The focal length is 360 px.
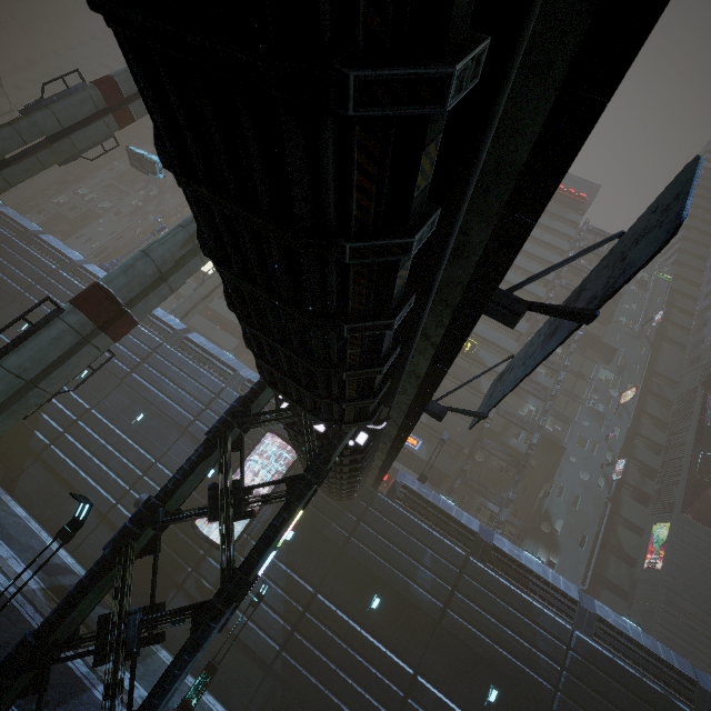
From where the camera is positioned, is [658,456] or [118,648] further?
[658,456]

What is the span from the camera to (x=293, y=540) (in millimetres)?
19891

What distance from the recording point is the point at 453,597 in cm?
1870

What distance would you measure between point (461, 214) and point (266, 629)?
21339 mm

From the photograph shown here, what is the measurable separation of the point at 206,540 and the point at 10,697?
11.7 metres

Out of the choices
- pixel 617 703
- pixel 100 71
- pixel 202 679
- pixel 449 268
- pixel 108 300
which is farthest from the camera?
pixel 100 71

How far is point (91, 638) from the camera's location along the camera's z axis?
7.74 meters

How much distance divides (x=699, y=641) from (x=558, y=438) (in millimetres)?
17164

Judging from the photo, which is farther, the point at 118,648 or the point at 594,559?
the point at 594,559

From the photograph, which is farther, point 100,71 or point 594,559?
point 100,71

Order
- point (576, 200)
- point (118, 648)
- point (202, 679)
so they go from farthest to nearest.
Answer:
1. point (576, 200)
2. point (202, 679)
3. point (118, 648)

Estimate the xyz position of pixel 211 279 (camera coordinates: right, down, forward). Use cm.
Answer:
(-1288, -681, 3183)

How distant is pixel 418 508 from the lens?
2114cm

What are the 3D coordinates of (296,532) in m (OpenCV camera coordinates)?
(-3.35, 10.00, 20.06)

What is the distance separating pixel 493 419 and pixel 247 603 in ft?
91.8

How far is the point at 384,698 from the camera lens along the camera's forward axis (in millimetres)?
16688

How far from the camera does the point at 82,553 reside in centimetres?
1920

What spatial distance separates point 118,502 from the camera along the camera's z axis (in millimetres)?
20516

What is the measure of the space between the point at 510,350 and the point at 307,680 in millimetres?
31994

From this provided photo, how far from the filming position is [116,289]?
12.2 m

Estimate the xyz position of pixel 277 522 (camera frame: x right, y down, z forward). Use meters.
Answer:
(-1.76, 3.76, 7.99)

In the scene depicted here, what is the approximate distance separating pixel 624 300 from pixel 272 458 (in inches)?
1874

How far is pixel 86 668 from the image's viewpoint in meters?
13.0
